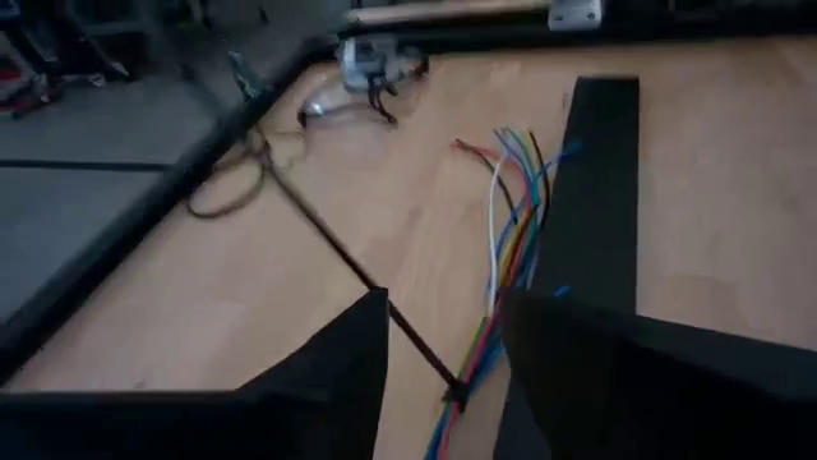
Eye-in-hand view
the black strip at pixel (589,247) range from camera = 23.0 centimetres
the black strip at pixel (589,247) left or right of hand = Right
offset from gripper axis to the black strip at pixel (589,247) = Right 8.9 centimetres / down 3.0 centimetres
